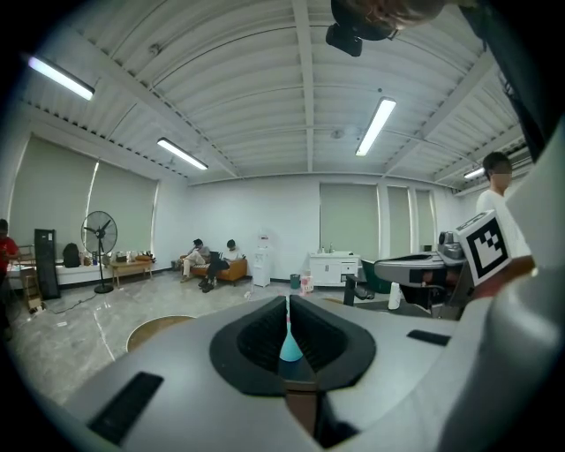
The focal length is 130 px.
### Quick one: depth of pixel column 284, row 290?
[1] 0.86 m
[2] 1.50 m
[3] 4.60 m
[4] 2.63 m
4

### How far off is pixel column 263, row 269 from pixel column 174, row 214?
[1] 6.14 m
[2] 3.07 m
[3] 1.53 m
2

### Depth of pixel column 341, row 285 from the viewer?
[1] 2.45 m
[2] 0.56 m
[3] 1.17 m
1

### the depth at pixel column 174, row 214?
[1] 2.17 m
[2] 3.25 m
2

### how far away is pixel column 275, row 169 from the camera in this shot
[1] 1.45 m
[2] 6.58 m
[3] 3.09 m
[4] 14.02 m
3

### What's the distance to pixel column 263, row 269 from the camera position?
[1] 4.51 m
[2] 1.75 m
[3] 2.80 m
3

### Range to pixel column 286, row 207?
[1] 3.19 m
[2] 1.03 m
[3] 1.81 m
1

